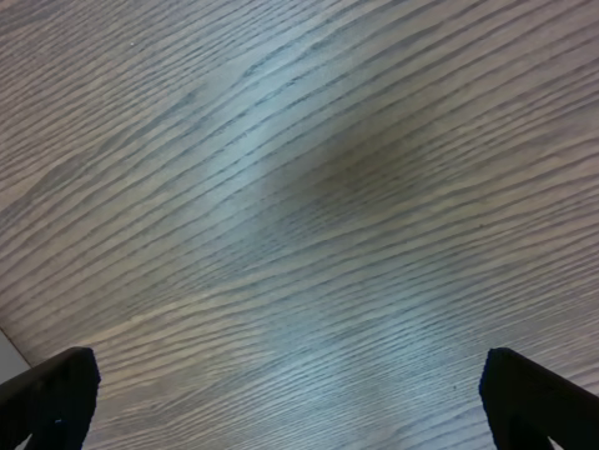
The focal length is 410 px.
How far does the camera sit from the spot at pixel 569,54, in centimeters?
About 23.7 centimeters.
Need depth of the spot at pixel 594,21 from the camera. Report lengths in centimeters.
Somewhere near 23.2 centimeters.
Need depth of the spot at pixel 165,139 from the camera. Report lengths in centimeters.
Its depth is about 25.8 centimeters.
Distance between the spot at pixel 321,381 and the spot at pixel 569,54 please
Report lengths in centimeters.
Looks like 26.5 centimeters.
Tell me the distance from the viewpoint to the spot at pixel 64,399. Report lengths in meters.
0.081 meters or so.
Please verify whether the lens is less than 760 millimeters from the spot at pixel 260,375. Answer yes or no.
Yes
